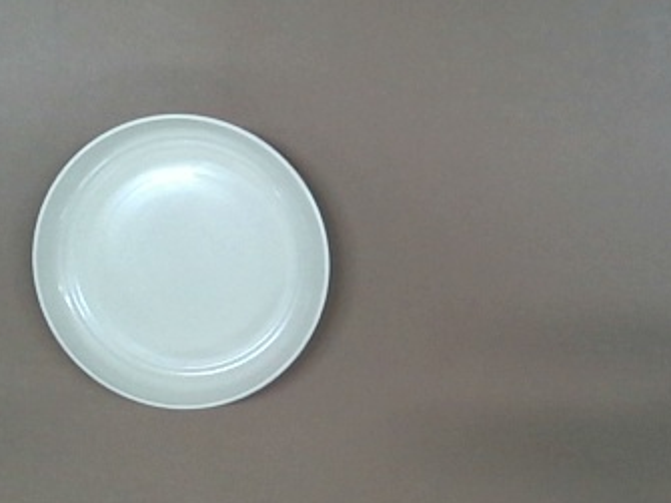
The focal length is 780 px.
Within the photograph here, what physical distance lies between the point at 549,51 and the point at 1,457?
0.481 metres

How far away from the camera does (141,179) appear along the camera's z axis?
52.2 centimetres

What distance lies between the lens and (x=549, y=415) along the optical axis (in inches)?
21.63

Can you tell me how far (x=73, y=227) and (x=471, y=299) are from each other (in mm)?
277

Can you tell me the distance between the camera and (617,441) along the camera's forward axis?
1.809 ft

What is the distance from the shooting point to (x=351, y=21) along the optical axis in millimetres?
515

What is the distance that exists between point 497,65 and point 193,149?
0.210 meters

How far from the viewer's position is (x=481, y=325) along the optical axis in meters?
0.541

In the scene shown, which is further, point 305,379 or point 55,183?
point 305,379

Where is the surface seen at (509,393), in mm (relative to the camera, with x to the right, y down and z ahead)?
(122, 100, 547)

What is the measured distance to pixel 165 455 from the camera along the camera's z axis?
0.556m

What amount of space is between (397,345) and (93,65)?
0.283 m

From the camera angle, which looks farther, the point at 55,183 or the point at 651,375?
the point at 651,375

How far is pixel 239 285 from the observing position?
1.747 feet

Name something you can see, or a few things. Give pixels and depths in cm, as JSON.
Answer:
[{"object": "beige plate", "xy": [181, 261], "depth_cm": 53.1}]

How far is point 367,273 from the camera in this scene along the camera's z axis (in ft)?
1.760

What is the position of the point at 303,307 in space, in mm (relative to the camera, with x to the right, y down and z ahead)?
(-22, 38, 524)
